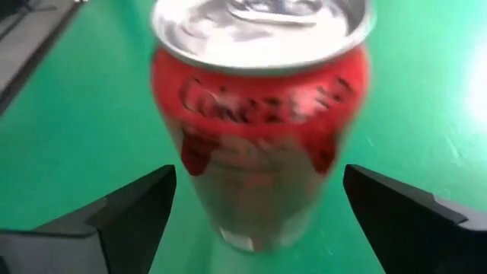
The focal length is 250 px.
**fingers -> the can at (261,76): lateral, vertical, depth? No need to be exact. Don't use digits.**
Left one centimetre, up five centimetres, back five centimetres

